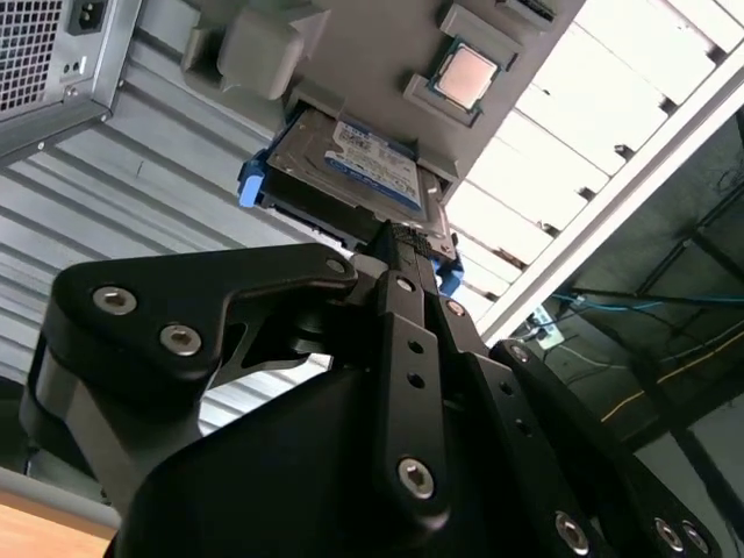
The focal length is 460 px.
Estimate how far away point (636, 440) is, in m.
1.651
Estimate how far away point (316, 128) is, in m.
0.273
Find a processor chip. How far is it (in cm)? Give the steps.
Location: (466, 74)
Edge pixels: (444, 63), (485, 90)
Span in pixels = sqrt((485 - 444)^2 + (90 - 63)^2) = 49 px
Physical span ≈ 3.3 cm
Depth = focal length * physical span / span in pixels = 460 * 3.3 / 49 = 31.0 cm
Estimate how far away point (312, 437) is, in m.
0.071
